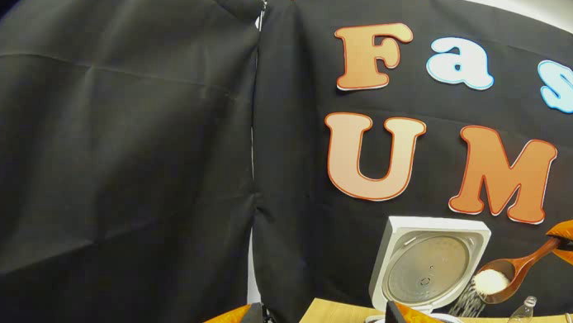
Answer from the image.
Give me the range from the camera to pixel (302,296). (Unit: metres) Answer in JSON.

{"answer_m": 0.956}

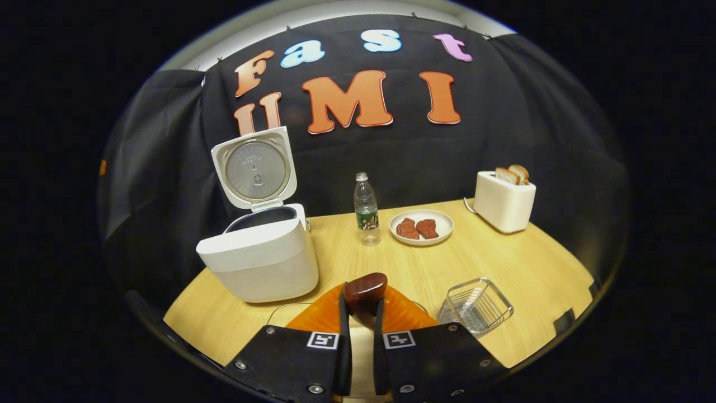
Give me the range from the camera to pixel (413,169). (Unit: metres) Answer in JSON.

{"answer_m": 0.752}

